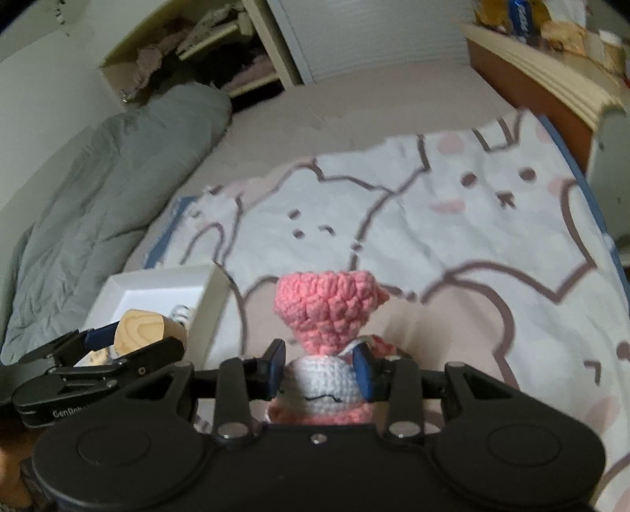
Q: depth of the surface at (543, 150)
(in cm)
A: 28.5
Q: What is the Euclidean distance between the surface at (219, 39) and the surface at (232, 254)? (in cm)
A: 101.4
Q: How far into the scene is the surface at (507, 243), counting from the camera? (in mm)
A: 279
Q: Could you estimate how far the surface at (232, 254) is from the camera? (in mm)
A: 452
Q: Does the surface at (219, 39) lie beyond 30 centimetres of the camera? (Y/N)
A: Y
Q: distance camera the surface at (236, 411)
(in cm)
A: 6.3
